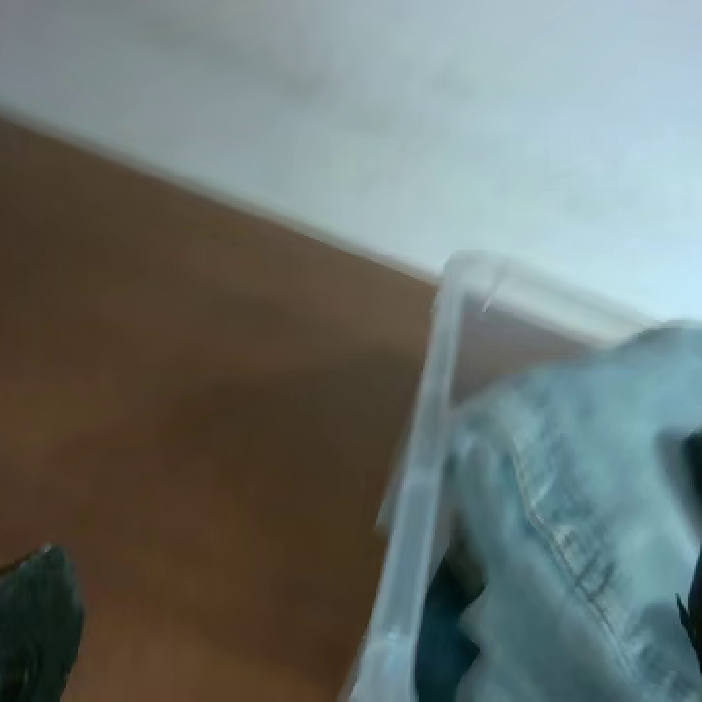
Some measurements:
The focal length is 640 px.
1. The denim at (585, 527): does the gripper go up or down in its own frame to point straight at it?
down
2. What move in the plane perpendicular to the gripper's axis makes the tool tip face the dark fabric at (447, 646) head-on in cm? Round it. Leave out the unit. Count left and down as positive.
-2, 11
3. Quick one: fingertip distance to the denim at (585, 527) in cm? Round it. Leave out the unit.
12
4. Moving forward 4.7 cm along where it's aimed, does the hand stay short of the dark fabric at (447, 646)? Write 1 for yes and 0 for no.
1
